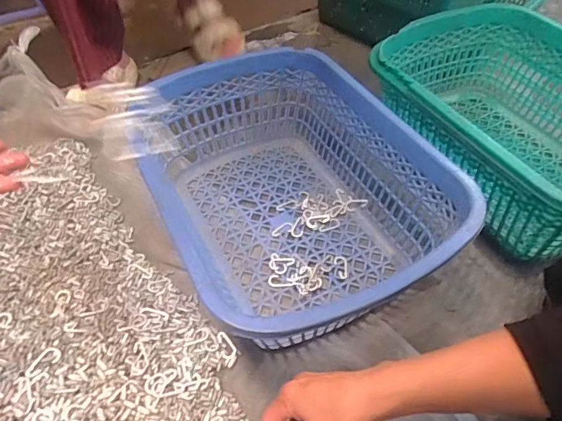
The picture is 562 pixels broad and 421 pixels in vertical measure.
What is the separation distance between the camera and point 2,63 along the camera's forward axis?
0.819 m

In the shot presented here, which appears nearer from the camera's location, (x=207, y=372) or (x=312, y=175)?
(x=207, y=372)

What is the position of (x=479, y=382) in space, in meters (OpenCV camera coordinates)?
(0.146, 0.127, 0.308)

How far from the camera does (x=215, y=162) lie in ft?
2.416

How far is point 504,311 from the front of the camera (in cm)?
55.7

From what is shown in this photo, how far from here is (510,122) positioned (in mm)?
784

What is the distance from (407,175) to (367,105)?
11.8 centimetres

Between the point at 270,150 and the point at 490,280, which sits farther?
the point at 270,150

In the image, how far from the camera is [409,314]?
0.555 meters

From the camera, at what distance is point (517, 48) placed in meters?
0.767

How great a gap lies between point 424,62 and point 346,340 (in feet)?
1.728

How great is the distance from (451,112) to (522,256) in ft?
0.748

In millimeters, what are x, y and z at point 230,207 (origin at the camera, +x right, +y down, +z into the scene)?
(-82, -6, 676)

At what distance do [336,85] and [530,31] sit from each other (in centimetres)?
38.1

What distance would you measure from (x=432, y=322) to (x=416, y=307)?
2.8 centimetres

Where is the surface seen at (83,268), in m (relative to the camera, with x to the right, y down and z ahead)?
(-0.267, 0.078, 0.565)

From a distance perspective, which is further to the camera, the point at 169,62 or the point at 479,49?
the point at 169,62

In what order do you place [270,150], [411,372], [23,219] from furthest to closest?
[270,150] → [23,219] → [411,372]

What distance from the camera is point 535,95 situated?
754 mm

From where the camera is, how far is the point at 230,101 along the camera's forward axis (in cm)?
70.3

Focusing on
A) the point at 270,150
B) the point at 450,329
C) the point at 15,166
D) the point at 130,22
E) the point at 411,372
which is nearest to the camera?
the point at 411,372

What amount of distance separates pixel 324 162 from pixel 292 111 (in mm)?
111

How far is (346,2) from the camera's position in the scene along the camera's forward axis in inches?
41.31
